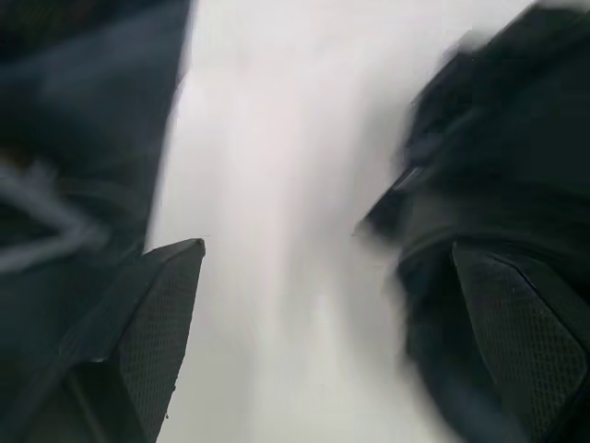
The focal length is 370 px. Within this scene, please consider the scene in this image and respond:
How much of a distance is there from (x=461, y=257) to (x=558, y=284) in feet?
0.092

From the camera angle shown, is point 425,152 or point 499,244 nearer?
point 499,244

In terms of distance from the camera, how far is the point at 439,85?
0.191 meters

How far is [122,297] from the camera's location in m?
0.066

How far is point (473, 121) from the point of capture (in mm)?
161

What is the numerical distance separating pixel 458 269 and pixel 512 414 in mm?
38

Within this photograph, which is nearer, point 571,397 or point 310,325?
point 571,397

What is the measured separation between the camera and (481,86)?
168 millimetres

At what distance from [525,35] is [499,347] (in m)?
0.154

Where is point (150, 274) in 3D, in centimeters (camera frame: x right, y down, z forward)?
(-2.9, 1.0, 7.2)

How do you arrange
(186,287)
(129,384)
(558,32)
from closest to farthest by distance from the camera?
1. (129,384)
2. (186,287)
3. (558,32)

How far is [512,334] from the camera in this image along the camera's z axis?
76 mm

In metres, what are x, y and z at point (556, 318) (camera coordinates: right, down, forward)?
(0.046, 0.017, 0.063)

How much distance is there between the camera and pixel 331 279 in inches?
8.47

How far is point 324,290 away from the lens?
214 mm

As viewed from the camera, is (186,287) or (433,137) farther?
(433,137)

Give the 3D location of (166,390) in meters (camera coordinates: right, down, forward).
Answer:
(-0.027, 0.035, 0.075)

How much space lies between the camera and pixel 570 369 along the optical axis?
61mm

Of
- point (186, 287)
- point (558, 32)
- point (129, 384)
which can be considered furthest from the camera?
point (558, 32)

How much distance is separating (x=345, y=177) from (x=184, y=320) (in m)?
0.178

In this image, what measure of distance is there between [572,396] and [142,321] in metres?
0.075

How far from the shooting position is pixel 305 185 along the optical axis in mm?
251

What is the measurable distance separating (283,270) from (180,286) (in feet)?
0.474
